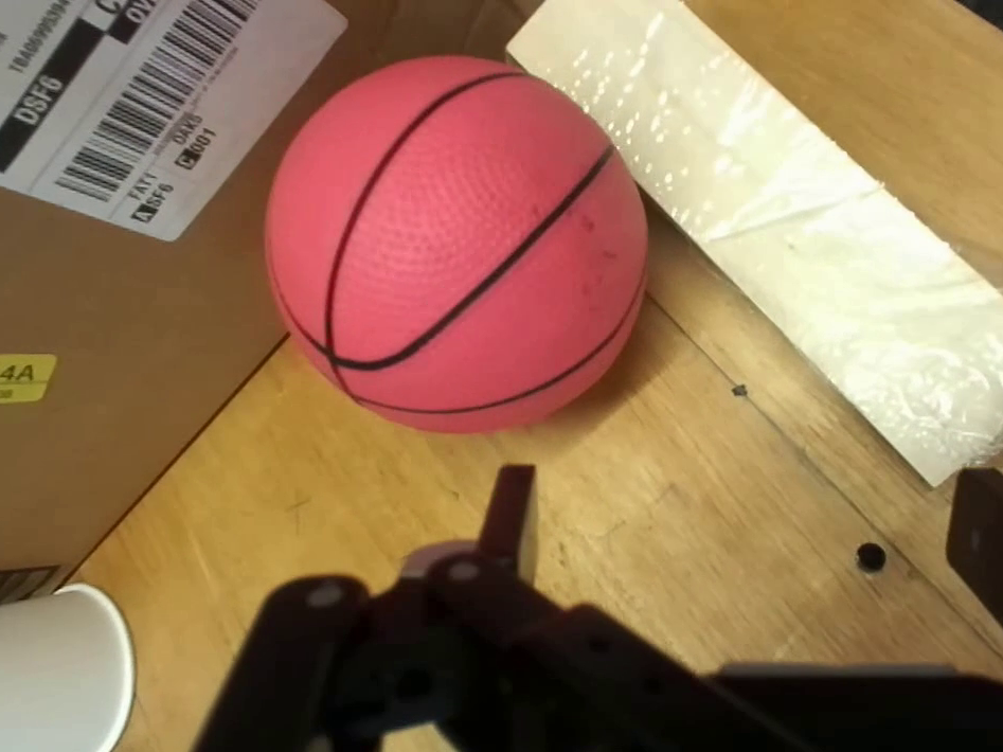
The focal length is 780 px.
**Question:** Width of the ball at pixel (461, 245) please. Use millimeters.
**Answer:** 106mm

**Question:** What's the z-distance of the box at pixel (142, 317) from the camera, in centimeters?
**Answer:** 29.9cm

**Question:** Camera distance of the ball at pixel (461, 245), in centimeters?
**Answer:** 19.2cm

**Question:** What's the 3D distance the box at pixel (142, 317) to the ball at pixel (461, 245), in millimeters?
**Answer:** 178mm

